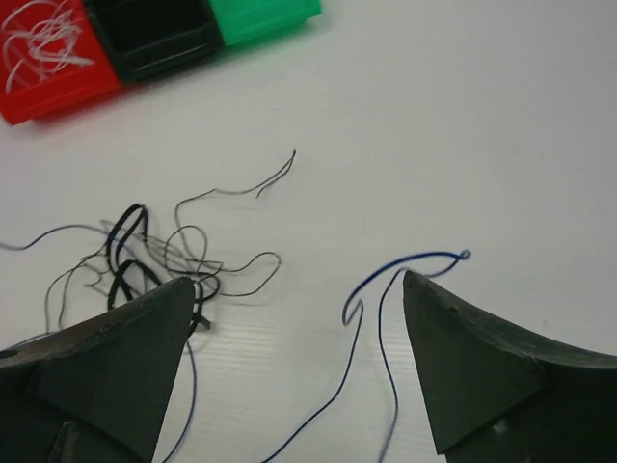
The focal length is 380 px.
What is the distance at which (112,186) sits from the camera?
383 millimetres

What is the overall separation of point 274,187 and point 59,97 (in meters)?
0.25

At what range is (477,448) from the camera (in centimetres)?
8.4

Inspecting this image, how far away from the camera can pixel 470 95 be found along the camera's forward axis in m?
0.42

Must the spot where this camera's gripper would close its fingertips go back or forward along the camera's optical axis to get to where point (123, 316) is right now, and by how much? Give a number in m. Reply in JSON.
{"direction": "back", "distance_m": 0.049}

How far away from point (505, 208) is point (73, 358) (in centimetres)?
37.0

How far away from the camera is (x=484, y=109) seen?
0.41 metres

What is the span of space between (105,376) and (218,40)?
420 mm

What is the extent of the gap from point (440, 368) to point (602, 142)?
40.5 centimetres

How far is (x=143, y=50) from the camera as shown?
40.1cm

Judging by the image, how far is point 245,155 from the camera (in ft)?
1.29

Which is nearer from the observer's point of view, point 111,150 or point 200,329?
point 200,329

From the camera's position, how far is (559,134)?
39.1cm

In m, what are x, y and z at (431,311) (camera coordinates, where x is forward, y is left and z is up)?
(0.114, -0.036, -0.023)

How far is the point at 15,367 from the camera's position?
0.06 m

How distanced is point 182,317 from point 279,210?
237 mm

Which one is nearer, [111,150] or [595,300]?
[595,300]

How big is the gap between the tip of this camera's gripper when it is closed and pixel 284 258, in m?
0.20

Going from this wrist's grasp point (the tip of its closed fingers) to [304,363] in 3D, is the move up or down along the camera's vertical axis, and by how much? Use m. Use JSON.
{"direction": "down", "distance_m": 0.086}

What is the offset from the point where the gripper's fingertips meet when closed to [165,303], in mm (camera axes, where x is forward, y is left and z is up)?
(-28, 41, -3)

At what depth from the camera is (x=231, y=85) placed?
1.425 ft

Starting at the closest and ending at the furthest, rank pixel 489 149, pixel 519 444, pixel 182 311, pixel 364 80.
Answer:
pixel 519 444, pixel 182 311, pixel 489 149, pixel 364 80

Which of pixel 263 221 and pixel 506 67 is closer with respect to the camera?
pixel 263 221

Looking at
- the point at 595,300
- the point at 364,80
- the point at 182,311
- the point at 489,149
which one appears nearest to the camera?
the point at 182,311

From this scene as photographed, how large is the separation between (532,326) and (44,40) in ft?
1.95

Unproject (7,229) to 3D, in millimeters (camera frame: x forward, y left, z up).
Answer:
(366, 295, 5)

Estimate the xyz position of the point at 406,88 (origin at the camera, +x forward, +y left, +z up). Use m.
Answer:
(0.423, -0.107, 0.163)
